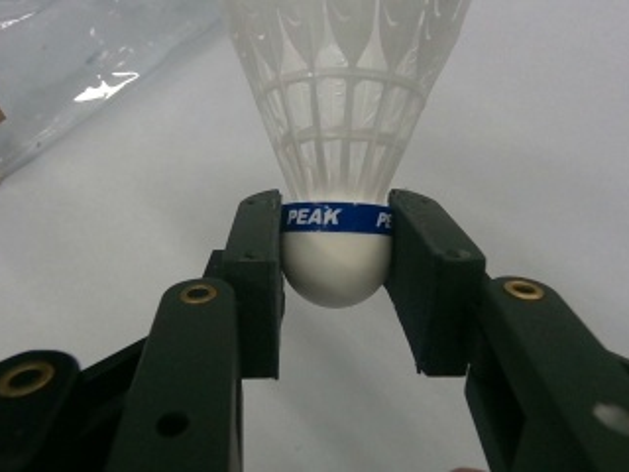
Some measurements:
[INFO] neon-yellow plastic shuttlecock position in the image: Not in frame
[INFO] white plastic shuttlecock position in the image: (x=335, y=250)
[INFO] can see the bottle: No
